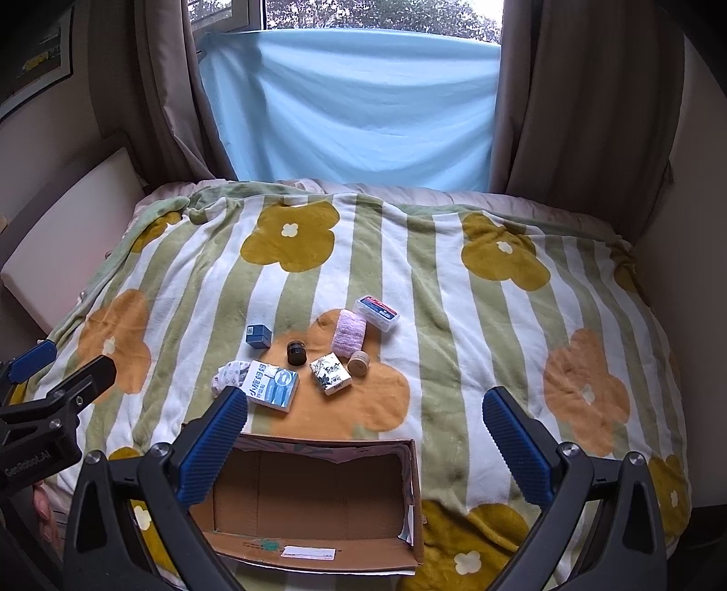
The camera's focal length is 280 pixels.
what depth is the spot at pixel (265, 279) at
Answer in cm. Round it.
55

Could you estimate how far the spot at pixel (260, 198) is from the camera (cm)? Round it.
71

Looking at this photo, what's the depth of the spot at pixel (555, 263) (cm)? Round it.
59

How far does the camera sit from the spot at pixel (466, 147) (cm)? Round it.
80

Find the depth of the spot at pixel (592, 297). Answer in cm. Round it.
52

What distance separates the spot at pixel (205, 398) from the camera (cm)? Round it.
40

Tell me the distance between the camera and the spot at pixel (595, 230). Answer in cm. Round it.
69

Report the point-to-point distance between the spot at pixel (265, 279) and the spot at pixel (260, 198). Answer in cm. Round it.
31

